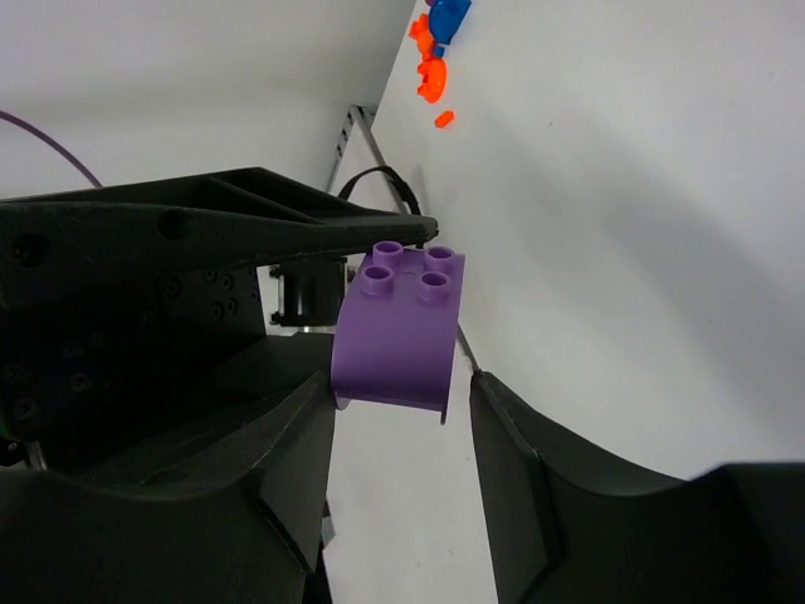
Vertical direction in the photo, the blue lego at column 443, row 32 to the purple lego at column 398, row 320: down.
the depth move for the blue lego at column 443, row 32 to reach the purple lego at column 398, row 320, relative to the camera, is closer
